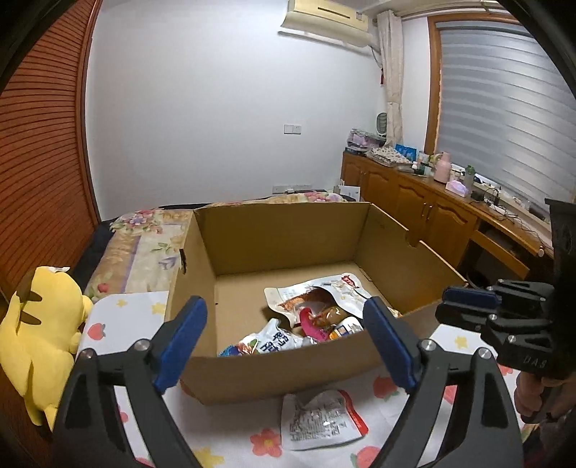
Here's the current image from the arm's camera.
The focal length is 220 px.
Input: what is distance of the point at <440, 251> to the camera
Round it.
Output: 49 in
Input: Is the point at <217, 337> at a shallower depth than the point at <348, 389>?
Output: No
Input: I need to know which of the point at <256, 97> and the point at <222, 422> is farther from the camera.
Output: The point at <256, 97>
